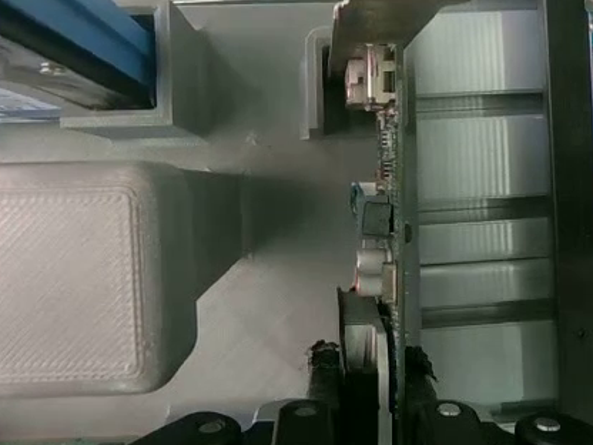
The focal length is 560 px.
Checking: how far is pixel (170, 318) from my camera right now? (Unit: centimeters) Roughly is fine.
I'd say 7 centimeters.
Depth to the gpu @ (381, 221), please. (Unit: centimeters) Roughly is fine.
About 14 centimeters.
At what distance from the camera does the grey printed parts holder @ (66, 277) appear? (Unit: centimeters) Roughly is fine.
The camera is 7 centimeters from the grey printed parts holder @ (66, 277).
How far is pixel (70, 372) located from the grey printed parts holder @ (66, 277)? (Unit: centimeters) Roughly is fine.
~1 centimeter
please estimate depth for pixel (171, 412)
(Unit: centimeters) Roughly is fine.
Its depth is about 22 centimeters.
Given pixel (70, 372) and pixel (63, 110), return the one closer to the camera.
Pixel (70, 372) is closer.
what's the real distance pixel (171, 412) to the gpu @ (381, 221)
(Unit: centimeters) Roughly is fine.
It's about 12 centimeters.
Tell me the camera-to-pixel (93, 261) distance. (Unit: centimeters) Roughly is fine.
Close to 7 centimeters.
